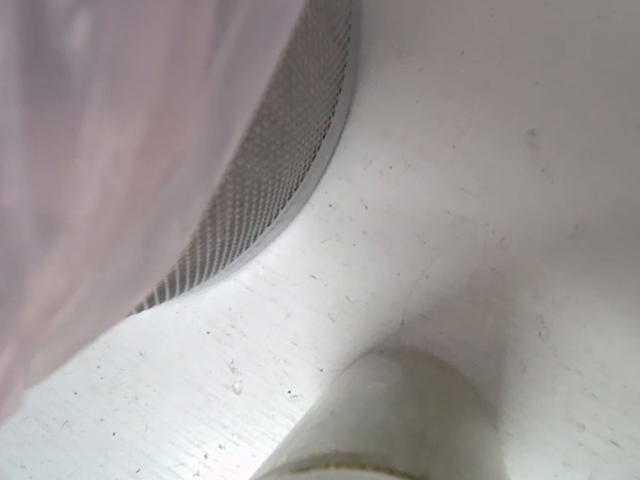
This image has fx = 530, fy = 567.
Prompt: camera to the surface at (x=519, y=253) distance pls
Response: 17.8 centimeters.

Prompt: How far is the surface at (x=166, y=388) from me, looking through this camera?
Response: 20.7 centimeters.

Prompt: distance from camera to the surface at (x=491, y=237)?
Response: 18.1 centimeters.

Prompt: I want to know how far the surface at (x=491, y=237) is from the surface at (x=632, y=308).
Response: 5.2 centimeters.

Prompt: how far away is the surface at (x=319, y=189) from the camera in this shot
Response: 19.5 centimeters.

Prompt: Give me the depth of the surface at (x=632, y=308).
Response: 16.9 centimeters.

Prompt: How far into the scene is the surface at (x=479, y=132), counting from the camera?
Response: 18.3 centimeters.

Prompt: how far away is the surface at (x=566, y=332) from the camera in this shot
Response: 17.4 centimeters.

